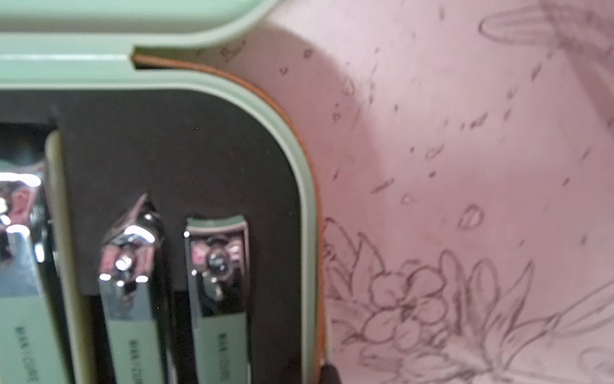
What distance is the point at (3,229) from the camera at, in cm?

8.1 centimeters.

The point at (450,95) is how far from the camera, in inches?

3.9 inches.

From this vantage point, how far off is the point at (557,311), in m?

0.114 meters.

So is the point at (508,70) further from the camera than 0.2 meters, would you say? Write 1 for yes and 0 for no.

0

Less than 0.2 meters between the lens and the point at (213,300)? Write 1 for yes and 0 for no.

1

